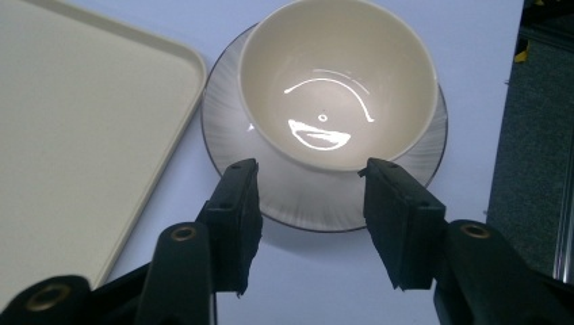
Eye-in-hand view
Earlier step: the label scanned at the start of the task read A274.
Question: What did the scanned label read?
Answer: It read A274.

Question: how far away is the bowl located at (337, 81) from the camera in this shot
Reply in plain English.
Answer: It's 9.3 in away.

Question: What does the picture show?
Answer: A black gripper is over a white surface with a cream bowl sitting on a round, dark-rimmed plate, beside a cream tray.

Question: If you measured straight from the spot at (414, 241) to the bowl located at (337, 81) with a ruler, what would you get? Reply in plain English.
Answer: Estimated: 7.3 in.

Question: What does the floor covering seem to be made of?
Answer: It seems to be made of dark carpet.

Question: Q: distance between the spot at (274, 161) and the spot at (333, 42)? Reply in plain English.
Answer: Roughly 3.9 in.

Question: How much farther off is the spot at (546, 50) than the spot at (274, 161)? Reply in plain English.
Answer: 31.3 in farther.

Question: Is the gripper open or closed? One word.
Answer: Open

